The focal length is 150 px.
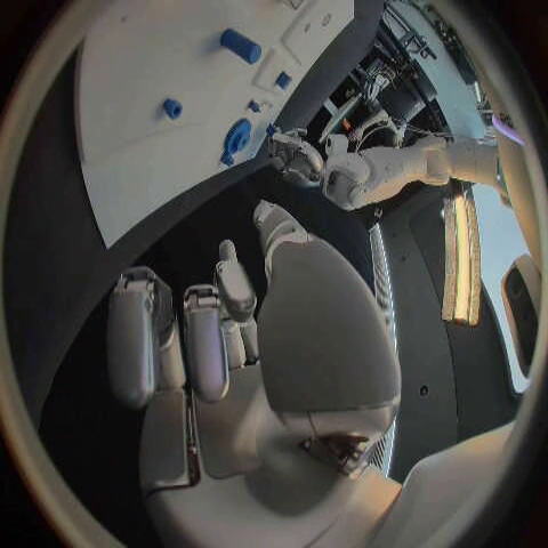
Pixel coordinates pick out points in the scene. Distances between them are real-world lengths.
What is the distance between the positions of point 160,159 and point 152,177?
0.021 m

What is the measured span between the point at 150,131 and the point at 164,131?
1.9 centimetres

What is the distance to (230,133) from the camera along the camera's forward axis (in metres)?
0.212

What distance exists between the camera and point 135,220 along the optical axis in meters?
0.157

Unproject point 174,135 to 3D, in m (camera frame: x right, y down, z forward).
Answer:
(-0.107, -0.124, 0.126)

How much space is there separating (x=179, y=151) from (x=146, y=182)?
5.2 centimetres

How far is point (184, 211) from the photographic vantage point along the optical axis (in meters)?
0.294

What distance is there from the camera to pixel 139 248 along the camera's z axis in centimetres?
21.8

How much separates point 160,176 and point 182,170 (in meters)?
0.040

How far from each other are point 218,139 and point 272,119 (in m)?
0.174

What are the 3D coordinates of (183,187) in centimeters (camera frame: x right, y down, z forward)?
(-14.3, -11.4, 21.7)

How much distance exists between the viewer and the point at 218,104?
0.145 metres

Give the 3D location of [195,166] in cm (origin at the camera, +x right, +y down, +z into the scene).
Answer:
(-11.7, -13.7, 20.6)

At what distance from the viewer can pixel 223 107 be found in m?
0.157

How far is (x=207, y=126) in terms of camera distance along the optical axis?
0.525 feet

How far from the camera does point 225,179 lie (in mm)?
369

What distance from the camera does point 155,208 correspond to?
185 millimetres

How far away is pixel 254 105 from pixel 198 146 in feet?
0.357
